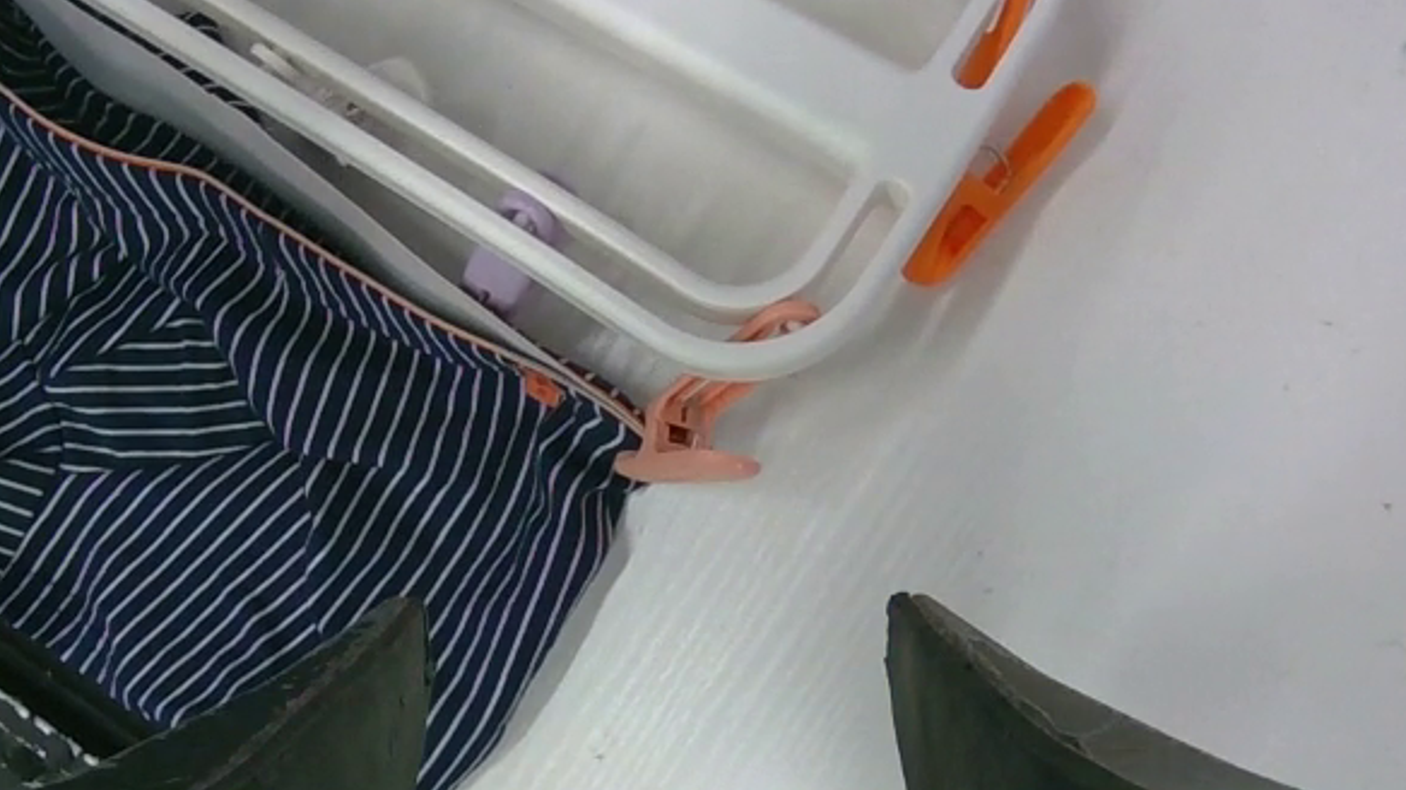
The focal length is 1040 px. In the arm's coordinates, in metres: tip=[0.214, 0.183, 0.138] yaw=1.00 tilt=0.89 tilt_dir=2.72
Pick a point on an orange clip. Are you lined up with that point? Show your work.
Orange clip: pixel (988, 193)
Going straight down, the gripper lands at: (752, 555)
Offset right in the image ≈ 0.060 m
Offset up in the image ≈ 0.088 m
Image right, in the arm's axes = (cos(yaw), sin(yaw)) = (cos(1.00), sin(1.00)) = (0.540, 0.841)
Image up, in the arm's axes = (-sin(yaw), cos(yaw)) = (-0.841, 0.540)
Move = offset right · image right + offset up · image up = 0.060 · (0.540, 0.841) + 0.088 · (-0.841, 0.540) = (-0.042, 0.098) m
Target = tip + move = (0.214, 0.183) + (-0.042, 0.098) = (0.172, 0.281) m
Distance to move = √((-0.042)² + 0.098²) = 0.107 m
Lined up (within 0.02 m)? 0.107 ≥ 0.02, so no
